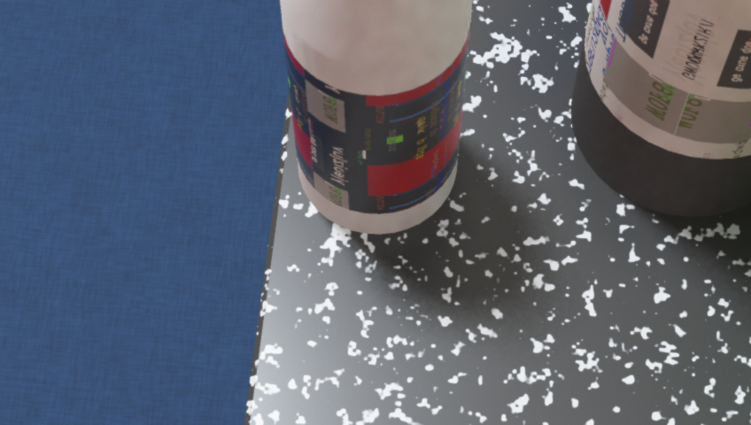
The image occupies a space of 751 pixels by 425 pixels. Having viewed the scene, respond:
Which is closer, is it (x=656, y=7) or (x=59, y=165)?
(x=656, y=7)

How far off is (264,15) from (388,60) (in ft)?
3.698

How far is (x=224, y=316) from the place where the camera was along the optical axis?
1365 mm

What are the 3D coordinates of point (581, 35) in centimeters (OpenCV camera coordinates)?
(7.1, -6.1, 52.4)

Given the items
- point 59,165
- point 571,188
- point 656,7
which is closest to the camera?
point 656,7

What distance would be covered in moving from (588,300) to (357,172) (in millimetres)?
88

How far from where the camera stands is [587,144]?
495mm

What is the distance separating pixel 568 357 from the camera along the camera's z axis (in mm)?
472

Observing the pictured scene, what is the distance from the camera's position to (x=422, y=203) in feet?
1.576

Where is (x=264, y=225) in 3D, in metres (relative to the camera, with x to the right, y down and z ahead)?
(-0.103, 0.012, 1.405)

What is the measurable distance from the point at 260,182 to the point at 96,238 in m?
0.161

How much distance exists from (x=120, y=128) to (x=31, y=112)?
8.9 centimetres

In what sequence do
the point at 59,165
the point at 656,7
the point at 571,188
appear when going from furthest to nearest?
the point at 59,165 → the point at 571,188 → the point at 656,7

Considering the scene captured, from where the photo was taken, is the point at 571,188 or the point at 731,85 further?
the point at 571,188

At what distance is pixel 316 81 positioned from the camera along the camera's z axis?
416 millimetres

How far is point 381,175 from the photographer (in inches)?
17.87

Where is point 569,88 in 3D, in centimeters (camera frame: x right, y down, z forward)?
(6.6, -4.2, 51.5)

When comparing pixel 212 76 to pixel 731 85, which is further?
pixel 212 76

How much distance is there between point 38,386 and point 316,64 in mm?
990

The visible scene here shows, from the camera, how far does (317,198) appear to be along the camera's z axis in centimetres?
48.7

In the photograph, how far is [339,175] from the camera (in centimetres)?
46.0

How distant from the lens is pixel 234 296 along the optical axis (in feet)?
4.507

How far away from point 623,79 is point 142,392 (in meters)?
0.952
